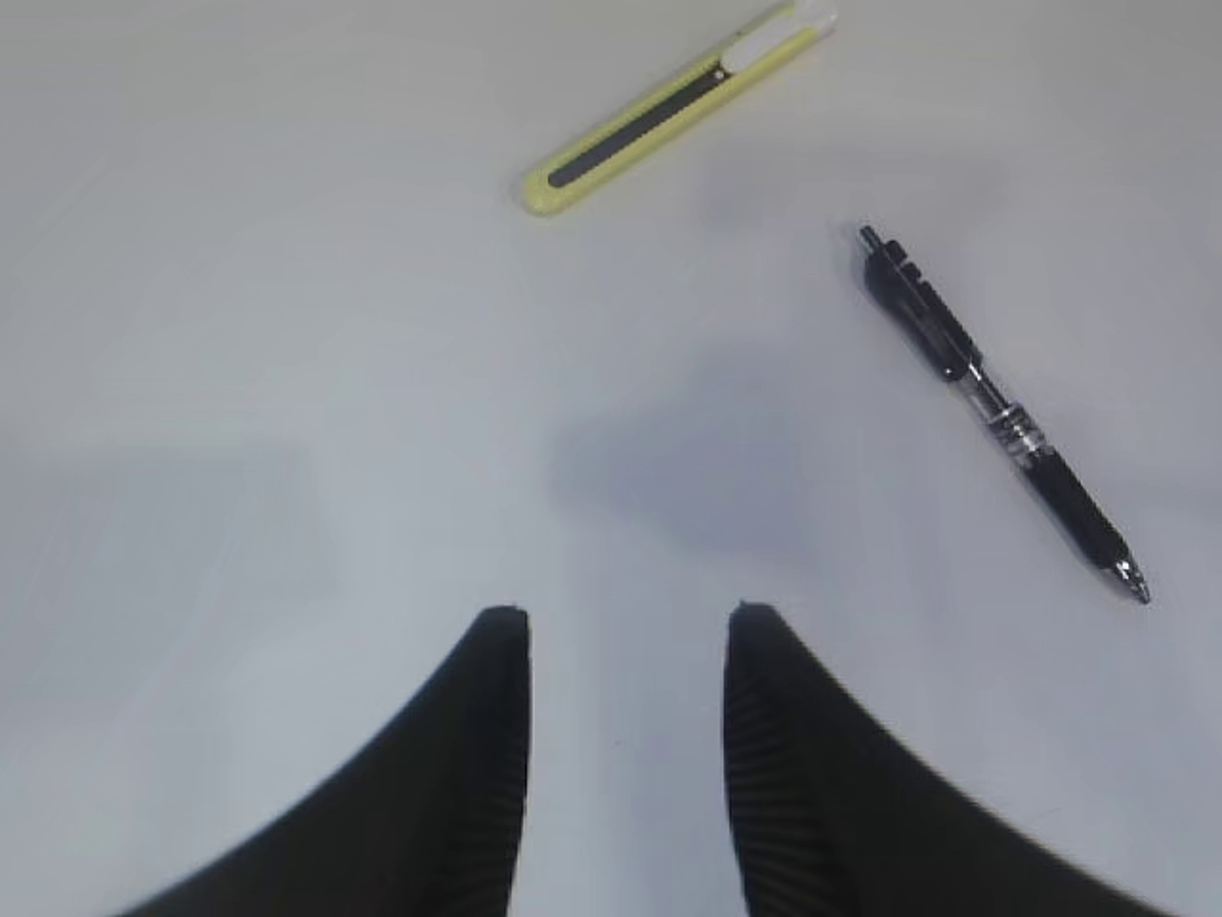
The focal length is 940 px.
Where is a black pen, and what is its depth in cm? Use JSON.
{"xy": [1003, 409], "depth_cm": 30.1}
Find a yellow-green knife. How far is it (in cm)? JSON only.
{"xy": [678, 107], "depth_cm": 31.1}
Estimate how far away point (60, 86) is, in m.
0.294
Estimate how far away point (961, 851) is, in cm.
6.8
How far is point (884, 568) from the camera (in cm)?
29.3
